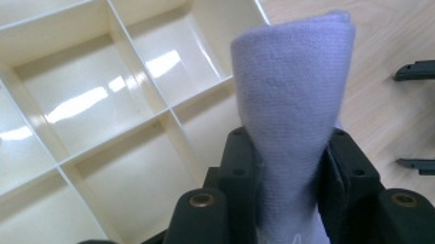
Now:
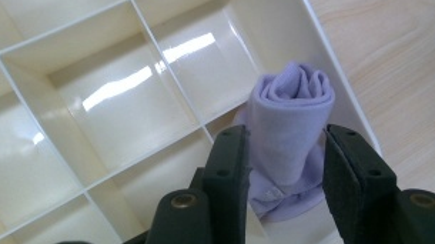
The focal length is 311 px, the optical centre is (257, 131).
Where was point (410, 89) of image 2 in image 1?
[347, 92]
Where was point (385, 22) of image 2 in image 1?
hidden
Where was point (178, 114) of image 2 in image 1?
[144, 109]
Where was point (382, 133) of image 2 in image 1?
hidden
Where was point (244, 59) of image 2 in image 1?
[204, 61]
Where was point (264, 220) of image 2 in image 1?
hidden
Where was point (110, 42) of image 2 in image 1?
[79, 39]
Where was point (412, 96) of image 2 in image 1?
[350, 98]
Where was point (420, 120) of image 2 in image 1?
[357, 119]
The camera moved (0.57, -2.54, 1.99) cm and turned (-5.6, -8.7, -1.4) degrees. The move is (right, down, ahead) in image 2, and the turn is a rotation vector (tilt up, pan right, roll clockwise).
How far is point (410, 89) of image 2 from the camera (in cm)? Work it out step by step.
Same point in image 1: (347, 92)
Lens distortion: small
With the camera's turn undone = (347, 92) rotated by (5.6, 8.7, 1.4) degrees = (405, 60)
Shift in y = 60 − 89 = -29 px
Pixels from centre = 60 − 131 = -71 px
Depth = (focal length × move down − pixels from centre × move ahead) / shift = (311 × (-2.54) − (-71) × 1.99) / (-29) = (-789.94 − (-141.29)) / (-29) = -648.65 / (-29) = 22.4 cm
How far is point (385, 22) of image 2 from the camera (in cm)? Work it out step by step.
Same point in image 1: hidden, so can't triangulate
Depth by eye ≈ 22.6 cm
